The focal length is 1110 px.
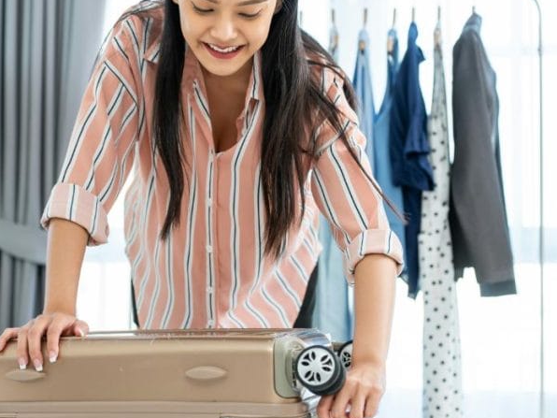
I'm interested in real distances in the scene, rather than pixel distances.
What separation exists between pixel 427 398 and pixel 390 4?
1.21 metres

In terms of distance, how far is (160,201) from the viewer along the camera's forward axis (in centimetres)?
153

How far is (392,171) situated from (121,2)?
3.74ft

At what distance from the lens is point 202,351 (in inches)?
40.2

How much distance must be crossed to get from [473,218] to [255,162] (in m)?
1.69

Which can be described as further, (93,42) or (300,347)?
(93,42)

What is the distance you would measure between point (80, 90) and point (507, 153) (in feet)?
4.39

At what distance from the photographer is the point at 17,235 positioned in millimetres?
3462

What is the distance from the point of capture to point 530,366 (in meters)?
3.27

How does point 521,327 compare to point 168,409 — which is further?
point 521,327

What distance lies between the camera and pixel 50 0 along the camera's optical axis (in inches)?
139

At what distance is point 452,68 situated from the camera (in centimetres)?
316

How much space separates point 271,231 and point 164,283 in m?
0.19

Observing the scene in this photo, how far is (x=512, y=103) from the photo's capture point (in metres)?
3.35

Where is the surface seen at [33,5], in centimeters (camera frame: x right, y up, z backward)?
(-79, 66, -355)

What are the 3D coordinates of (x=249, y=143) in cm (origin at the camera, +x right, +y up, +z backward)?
(-4, 9, -146)

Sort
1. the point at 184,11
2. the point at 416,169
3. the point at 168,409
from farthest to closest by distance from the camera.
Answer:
the point at 416,169 → the point at 184,11 → the point at 168,409

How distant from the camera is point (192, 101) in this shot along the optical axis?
1.48 metres

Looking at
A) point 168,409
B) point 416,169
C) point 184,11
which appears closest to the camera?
point 168,409

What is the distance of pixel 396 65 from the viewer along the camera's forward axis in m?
3.22

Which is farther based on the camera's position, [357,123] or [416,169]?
[416,169]

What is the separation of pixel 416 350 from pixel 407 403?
161 millimetres

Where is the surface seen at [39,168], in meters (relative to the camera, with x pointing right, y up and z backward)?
(-0.76, 0.13, -3.49)
